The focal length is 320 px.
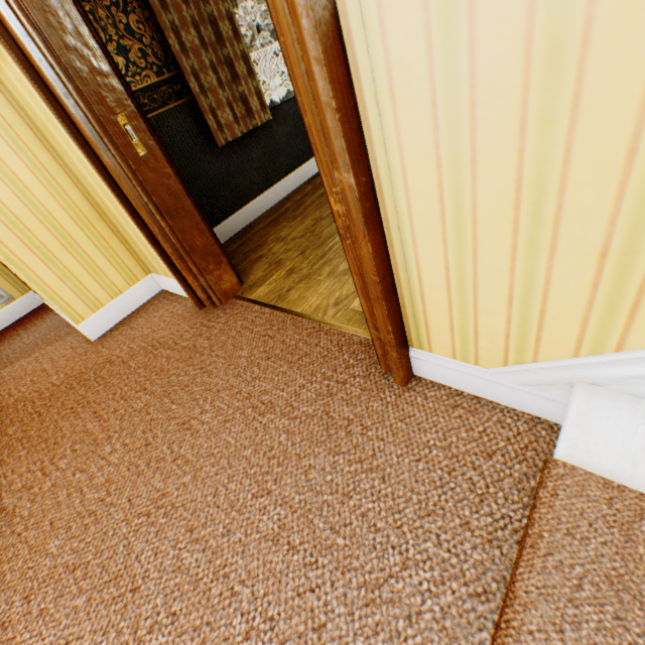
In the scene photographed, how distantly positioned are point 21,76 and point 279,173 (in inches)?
84.9

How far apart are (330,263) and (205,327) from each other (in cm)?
95

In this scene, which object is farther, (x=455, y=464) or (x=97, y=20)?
(x=97, y=20)

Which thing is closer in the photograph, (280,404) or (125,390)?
(280,404)

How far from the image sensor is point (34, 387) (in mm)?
2270

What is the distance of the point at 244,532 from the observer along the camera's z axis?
1.10m

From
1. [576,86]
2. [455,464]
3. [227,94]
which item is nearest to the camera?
[576,86]

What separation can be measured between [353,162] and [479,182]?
29 centimetres

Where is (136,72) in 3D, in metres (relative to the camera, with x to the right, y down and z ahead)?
(-1.35, -1.82, 2.35)

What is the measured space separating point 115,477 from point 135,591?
1.74 ft

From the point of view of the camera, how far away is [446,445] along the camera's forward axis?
110 cm

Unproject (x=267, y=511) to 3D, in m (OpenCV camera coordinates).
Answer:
(-0.19, 0.66, 1.13)

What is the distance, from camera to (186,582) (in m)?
1.05

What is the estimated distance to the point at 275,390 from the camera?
1.53 m

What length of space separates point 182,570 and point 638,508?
1.27m

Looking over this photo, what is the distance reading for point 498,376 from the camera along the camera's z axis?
1.06m

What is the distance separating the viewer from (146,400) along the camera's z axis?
5.84 feet

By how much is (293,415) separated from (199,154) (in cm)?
253

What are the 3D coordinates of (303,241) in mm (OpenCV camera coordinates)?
(-152, -660, 2623)

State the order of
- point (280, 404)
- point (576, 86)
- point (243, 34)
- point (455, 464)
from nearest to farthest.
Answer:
point (576, 86) → point (455, 464) → point (280, 404) → point (243, 34)

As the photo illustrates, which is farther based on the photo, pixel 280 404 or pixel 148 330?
pixel 148 330

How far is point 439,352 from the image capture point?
117 cm

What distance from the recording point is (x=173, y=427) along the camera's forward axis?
1.57m
